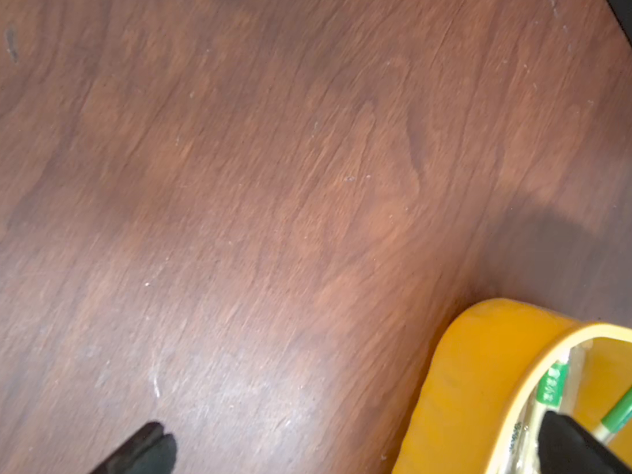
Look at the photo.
distance the surface at (258, 141) to the surface at (116, 462) = 11 cm
distance the surface at (129, 80) to the surface at (375, 349) = 15 cm
distance the surface at (420, 387) to the surface at (253, 223) = 13 cm
the surface at (582, 391) observed depth = 25 cm
the surface at (420, 387) camera range = 21 cm
camera distance the surface at (375, 349) minus the surface at (258, 141) = 4 cm
the surface at (116, 462) z-depth = 8 cm
